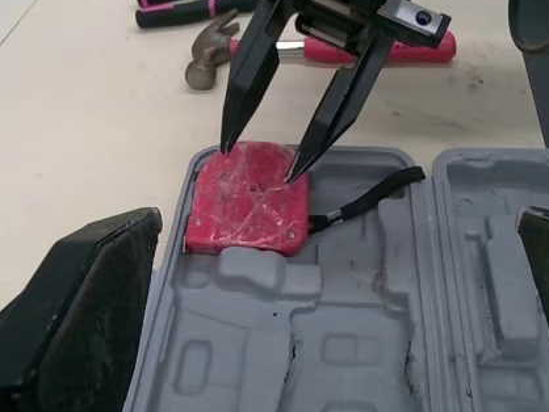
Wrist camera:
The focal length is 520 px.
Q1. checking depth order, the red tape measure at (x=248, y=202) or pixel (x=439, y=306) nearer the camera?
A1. Pixel (x=439, y=306)

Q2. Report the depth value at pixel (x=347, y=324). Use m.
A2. 0.228 meters

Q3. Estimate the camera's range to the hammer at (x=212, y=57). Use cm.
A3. 34.7 centimeters

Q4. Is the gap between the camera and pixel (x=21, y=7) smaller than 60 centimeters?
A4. Yes

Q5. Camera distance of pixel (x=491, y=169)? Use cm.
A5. 25.7 centimeters

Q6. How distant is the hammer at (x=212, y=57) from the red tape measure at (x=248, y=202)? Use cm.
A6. 13.8 centimeters

